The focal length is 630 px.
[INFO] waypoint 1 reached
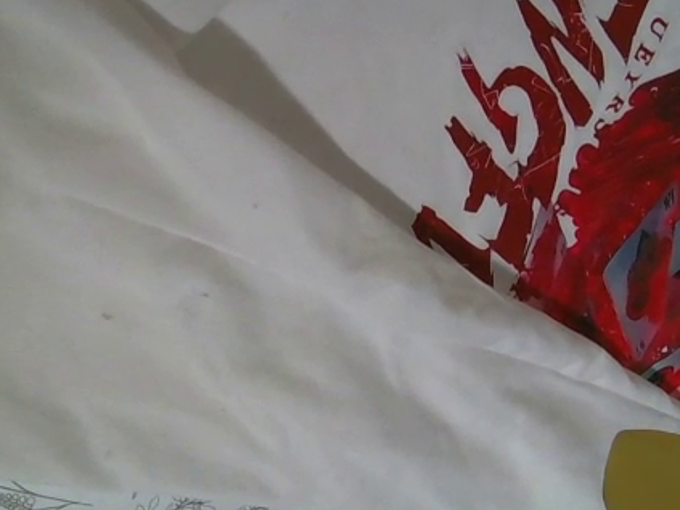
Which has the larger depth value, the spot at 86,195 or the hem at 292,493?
hem at 292,493
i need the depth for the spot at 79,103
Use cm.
13.7
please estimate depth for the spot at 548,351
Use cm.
24.6
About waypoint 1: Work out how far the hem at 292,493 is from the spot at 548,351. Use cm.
10.9
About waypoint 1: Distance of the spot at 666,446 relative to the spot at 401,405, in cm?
14.5
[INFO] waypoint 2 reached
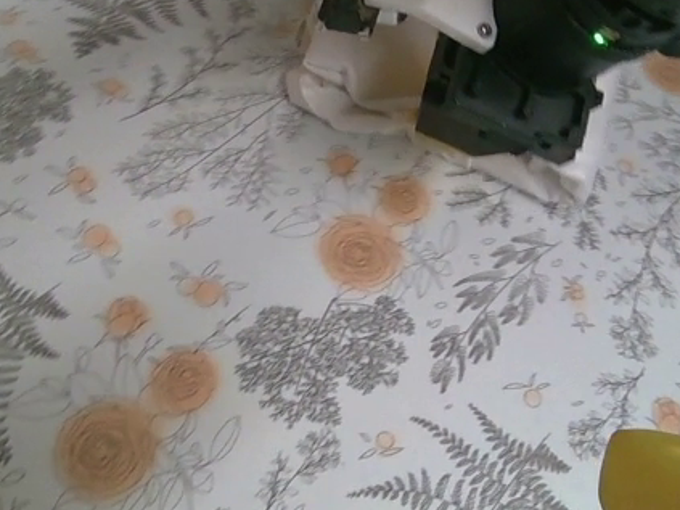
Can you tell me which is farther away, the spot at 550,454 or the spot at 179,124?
spot at 179,124
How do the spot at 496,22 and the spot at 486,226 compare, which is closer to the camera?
spot at 496,22
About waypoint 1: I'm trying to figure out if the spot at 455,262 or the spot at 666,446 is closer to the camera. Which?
spot at 666,446
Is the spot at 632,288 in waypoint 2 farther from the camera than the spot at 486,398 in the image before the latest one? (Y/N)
Y
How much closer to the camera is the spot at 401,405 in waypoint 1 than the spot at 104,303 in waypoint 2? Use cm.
4.7
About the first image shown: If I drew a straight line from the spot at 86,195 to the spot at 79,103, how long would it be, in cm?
2.2
